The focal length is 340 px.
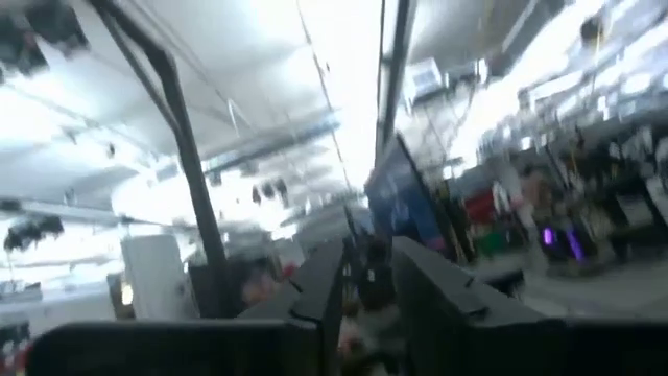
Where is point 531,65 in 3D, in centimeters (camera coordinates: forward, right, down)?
(380.1, 221.7, -140.5)

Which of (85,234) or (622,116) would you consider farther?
(85,234)

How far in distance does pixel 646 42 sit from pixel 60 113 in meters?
5.561

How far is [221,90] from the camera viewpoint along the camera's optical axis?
2941 mm

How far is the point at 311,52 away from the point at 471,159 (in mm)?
2590

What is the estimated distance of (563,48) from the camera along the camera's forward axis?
143.70 inches

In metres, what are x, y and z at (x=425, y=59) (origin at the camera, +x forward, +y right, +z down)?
(3.407, 0.905, -1.315)

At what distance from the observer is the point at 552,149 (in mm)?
3936

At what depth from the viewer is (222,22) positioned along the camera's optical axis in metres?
2.301

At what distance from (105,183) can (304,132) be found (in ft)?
7.526

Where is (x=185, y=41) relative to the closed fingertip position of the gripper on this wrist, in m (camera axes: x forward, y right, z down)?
(2.247, -1.060, -1.055)

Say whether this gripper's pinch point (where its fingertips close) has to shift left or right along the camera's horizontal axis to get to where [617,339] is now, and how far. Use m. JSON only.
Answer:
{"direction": "right", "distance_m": 0.019}

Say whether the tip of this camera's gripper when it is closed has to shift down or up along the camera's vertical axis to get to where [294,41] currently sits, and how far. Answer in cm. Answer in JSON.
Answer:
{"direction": "up", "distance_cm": 118.3}

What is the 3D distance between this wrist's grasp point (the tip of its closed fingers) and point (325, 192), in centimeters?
442.1

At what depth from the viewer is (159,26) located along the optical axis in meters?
2.185

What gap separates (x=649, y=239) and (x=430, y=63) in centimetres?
281.5

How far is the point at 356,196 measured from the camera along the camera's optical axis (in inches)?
176.45

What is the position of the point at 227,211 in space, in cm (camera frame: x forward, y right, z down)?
(437.5, -139.6, 28.0)

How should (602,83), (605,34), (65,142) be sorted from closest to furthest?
(65,142) → (605,34) → (602,83)

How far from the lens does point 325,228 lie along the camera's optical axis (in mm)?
4409

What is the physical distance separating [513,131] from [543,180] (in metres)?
0.717

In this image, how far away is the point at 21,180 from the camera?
3.249 m

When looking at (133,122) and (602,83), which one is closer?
(133,122)

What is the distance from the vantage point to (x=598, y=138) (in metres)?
3.675

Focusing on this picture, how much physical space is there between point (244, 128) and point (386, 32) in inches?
67.96

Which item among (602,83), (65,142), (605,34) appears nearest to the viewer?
(65,142)
